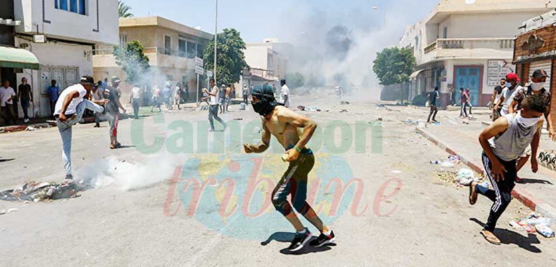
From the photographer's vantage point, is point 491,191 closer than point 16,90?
Yes

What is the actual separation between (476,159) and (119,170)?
6.69 metres

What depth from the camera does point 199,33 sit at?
128ft

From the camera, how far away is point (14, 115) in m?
15.6

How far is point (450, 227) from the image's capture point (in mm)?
4780

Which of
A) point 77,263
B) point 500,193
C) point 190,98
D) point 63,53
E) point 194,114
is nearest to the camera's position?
point 77,263

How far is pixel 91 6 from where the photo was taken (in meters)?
19.1

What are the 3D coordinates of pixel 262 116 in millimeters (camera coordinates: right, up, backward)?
(-135, 155, -3955)

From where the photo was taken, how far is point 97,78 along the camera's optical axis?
3176 cm

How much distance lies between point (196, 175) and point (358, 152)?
4410mm

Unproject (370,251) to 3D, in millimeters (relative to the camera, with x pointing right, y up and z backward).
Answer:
(821, -1052, -3977)

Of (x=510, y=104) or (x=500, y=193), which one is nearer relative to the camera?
(x=500, y=193)

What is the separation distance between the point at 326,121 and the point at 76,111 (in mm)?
13635

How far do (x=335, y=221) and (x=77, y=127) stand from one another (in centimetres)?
1306

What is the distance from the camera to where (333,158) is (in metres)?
9.04

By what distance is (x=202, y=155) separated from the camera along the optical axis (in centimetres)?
895

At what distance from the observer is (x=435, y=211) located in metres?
5.40

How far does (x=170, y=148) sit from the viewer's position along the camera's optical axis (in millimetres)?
9914

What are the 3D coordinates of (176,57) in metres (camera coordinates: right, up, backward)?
(-7.95, 5.97, -34.68)

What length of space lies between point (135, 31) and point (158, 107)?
8810 mm

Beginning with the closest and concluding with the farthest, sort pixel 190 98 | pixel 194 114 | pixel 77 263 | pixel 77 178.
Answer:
pixel 77 263 → pixel 77 178 → pixel 194 114 → pixel 190 98

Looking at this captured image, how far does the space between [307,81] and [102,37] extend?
56.2m

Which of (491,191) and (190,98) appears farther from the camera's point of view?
(190,98)
